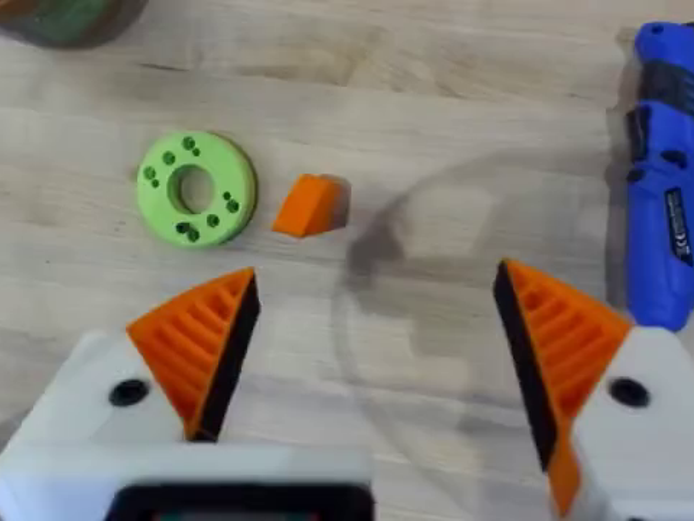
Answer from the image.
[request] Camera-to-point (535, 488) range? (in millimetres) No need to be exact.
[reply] 405 mm or so.
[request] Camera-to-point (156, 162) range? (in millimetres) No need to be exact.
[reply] 404 mm or so.
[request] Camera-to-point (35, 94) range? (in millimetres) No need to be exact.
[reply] 436 mm or so.
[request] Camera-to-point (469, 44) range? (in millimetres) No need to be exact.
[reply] 384 mm or so.
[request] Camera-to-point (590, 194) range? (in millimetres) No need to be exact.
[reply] 381 mm or so.
